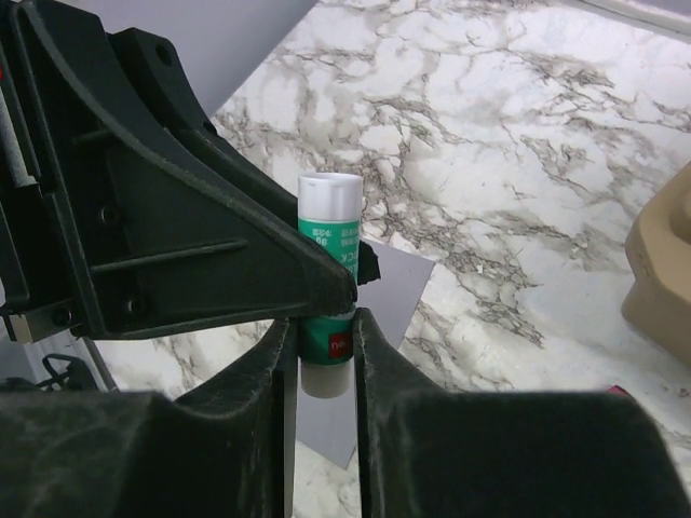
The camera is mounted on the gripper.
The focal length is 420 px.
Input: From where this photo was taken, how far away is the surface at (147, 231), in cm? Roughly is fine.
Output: 13 centimeters
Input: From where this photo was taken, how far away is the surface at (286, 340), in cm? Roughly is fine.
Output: 11 centimeters
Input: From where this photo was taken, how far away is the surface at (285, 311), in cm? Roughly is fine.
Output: 13 centimeters
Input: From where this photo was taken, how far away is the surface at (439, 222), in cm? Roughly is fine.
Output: 45 centimeters
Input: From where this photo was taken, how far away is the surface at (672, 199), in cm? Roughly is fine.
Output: 20 centimeters
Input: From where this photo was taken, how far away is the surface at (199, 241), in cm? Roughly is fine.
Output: 13 centimeters
